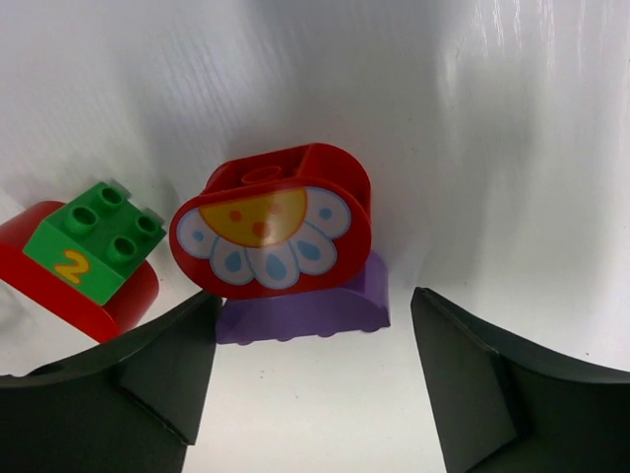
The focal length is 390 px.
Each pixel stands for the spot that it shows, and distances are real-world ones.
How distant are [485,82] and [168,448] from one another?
0.134 meters

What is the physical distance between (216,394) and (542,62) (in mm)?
205

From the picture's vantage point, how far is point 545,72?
0.111 meters

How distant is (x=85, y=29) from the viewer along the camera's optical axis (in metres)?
0.119

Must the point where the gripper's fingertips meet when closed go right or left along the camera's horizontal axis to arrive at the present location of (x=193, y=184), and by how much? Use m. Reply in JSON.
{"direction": "left", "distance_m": 0.045}

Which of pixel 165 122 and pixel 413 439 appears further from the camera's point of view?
pixel 413 439

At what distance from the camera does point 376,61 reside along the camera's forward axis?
0.375 feet

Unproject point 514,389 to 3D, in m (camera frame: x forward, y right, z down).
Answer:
(0.072, 0.036, 0.028)

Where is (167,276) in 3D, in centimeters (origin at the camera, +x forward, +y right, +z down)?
(16.9, -6.7, 1.5)

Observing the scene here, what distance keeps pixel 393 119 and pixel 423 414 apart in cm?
14.9

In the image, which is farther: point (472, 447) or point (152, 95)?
point (152, 95)

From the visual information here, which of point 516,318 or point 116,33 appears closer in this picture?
point 116,33

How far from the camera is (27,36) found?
0.122m

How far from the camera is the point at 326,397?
198mm

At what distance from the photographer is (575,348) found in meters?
0.162

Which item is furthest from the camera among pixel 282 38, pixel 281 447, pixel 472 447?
pixel 281 447

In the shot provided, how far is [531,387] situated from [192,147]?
0.121m

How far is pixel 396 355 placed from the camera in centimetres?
17.6

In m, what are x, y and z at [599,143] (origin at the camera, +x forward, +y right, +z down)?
(0.119, 0.086, -0.030)

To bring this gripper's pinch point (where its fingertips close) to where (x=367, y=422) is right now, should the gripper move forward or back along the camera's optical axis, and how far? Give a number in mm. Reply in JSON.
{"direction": "forward", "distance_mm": 56}

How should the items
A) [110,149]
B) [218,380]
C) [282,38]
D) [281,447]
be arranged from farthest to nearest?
[281,447], [218,380], [110,149], [282,38]

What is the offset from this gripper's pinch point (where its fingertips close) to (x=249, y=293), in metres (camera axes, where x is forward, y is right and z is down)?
(-0.023, -0.021, -0.005)

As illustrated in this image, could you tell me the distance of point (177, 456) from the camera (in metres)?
0.105

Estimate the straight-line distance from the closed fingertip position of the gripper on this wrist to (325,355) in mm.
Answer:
46

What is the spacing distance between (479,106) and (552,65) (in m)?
0.022

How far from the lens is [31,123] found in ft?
0.451

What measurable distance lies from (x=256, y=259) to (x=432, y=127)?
2.72 inches
